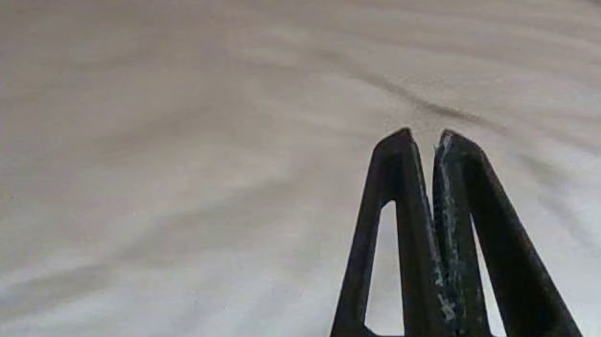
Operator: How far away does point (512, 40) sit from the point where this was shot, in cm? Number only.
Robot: 92.1
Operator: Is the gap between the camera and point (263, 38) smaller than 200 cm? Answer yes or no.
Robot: yes
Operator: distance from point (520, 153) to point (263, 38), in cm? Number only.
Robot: 60.6
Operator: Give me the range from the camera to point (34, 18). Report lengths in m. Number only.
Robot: 1.416
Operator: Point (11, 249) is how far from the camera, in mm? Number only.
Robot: 791
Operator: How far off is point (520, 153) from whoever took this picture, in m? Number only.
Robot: 0.714
